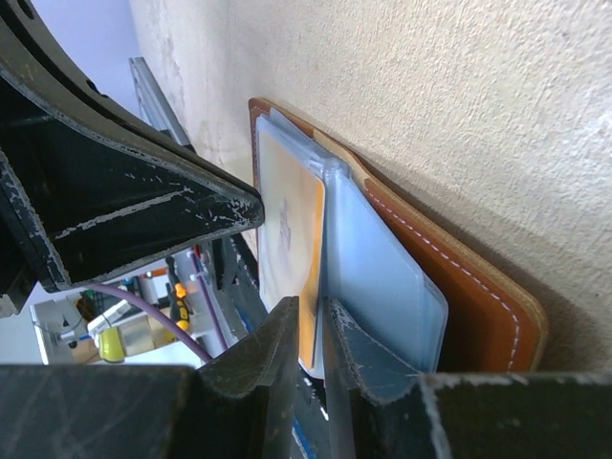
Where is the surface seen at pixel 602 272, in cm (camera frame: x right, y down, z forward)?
(4.8, 0.7, 6.6)

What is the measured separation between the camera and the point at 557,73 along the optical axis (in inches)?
2.55

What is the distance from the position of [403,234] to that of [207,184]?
91 millimetres

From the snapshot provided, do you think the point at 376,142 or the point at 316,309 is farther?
the point at 316,309

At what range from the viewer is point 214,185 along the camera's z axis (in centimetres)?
16.5

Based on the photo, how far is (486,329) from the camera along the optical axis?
0.267 feet

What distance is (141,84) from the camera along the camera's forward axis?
23.27 inches

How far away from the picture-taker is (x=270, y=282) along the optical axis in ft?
0.653

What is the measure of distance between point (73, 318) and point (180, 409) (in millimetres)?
1330

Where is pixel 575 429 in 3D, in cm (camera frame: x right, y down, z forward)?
(2.0, 1.5, 3.0)

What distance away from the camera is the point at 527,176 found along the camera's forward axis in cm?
7.4

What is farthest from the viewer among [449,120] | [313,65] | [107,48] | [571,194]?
[107,48]

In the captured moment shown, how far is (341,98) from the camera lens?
4.93 inches

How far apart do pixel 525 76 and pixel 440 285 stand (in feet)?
0.150

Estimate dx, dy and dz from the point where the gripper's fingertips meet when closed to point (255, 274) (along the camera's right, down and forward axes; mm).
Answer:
(-35, 2, 133)

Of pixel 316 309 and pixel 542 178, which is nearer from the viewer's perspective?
pixel 542 178

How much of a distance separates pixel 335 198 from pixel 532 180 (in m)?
0.059

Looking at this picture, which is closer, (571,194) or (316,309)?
(571,194)

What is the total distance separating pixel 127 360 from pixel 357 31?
2.781 feet

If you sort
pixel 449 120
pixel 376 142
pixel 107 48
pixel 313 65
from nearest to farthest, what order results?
pixel 449 120
pixel 376 142
pixel 313 65
pixel 107 48

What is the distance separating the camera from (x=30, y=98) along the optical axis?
12.6 cm

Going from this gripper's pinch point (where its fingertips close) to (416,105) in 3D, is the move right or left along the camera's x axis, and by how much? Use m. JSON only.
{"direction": "right", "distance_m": 0.025}

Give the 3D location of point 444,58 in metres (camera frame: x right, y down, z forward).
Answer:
(0.028, -0.035, 0.085)

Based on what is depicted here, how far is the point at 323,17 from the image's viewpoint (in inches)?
4.83

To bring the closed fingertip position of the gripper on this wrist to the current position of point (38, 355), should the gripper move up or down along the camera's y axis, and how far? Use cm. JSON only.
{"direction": "down", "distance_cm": 31.6}

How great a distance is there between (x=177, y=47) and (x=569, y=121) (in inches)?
12.67

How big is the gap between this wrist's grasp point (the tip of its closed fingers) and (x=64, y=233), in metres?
0.091
